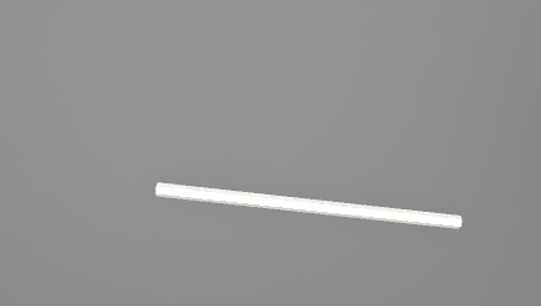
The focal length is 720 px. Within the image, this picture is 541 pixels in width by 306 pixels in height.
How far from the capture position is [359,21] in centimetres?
16.2

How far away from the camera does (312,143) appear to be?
162 millimetres

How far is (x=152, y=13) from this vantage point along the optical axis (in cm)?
15.9

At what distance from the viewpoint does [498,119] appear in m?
0.164

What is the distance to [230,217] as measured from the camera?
16.2 cm

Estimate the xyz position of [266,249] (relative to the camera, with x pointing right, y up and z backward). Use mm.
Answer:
(-1, -22, -163)

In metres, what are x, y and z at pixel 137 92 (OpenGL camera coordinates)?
(-0.029, 0.013, -0.160)

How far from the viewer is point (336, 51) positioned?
162mm

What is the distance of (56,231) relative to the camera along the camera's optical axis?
16.0cm

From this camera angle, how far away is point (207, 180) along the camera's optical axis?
162mm

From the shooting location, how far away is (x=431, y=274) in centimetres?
16.5
